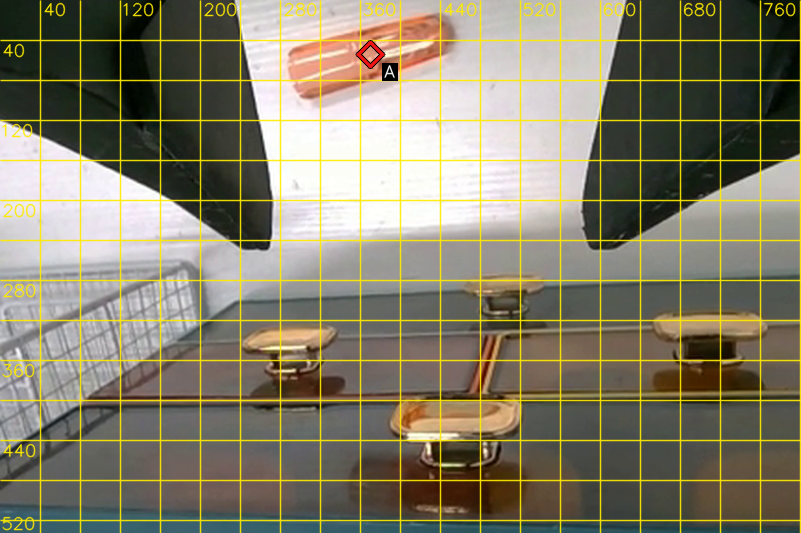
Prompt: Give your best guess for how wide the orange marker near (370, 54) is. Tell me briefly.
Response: I'd say 2.6 centimetres.

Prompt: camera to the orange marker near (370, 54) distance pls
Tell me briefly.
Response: Estimated at 36.7 centimetres.

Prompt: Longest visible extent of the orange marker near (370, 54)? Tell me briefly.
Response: Maybe 8.8 centimetres.

